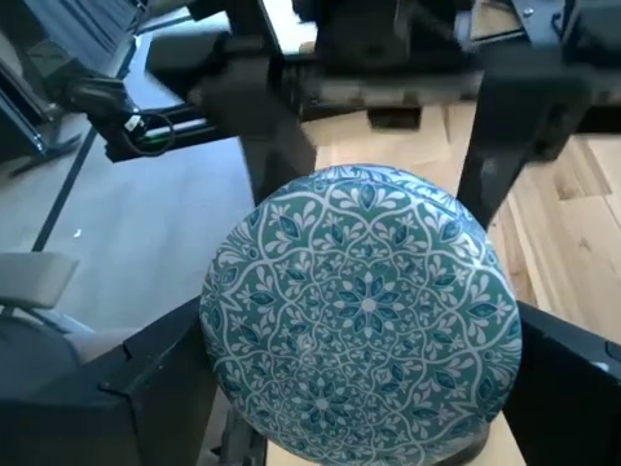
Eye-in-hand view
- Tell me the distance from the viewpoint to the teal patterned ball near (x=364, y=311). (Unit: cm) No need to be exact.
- 8 cm.
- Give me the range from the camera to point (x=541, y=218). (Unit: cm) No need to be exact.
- 38 cm.
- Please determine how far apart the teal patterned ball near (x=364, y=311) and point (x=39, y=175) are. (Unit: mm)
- 2685 mm.
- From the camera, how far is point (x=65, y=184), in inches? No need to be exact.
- 85 in.
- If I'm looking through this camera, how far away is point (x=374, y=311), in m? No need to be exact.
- 0.08 m.
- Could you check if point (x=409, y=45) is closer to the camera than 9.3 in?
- Yes.
